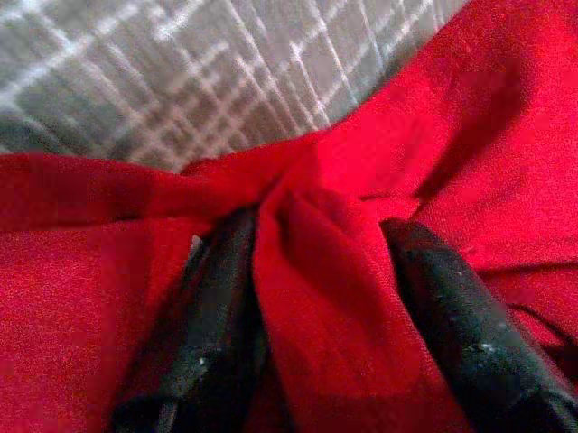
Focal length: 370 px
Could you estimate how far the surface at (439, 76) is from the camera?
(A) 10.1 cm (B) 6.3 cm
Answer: A
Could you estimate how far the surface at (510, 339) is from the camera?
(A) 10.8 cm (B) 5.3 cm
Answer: B
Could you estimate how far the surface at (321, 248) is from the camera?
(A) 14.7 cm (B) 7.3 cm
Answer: B
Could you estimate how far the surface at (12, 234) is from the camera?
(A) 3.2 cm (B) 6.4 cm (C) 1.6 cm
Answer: B
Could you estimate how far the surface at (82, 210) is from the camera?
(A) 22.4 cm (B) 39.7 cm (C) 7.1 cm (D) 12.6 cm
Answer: C
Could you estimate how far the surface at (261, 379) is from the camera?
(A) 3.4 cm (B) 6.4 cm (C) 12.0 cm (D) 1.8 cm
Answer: B
